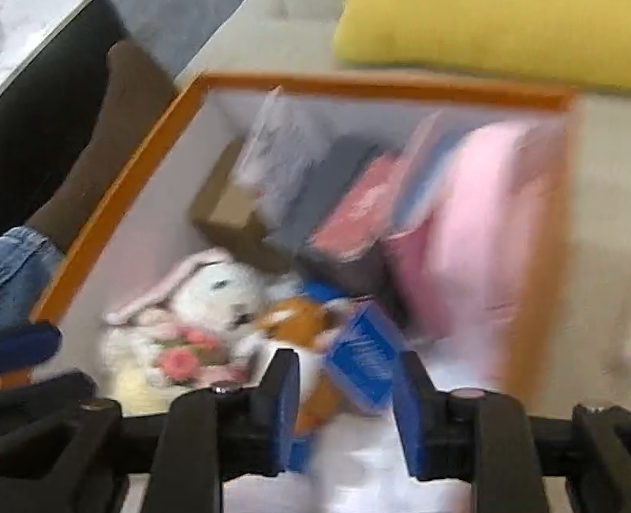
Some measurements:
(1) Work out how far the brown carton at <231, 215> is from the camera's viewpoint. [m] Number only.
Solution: 0.336
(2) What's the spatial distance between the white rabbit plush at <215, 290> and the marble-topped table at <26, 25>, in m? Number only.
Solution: 0.821
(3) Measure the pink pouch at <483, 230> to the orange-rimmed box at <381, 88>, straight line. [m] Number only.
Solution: 0.109
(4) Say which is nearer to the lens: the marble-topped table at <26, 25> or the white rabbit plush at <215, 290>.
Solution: white rabbit plush
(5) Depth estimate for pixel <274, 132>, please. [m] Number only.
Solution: 0.301
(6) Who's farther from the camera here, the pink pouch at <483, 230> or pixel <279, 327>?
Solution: pixel <279, 327>
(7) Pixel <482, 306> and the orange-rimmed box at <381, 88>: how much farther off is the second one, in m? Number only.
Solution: 0.050
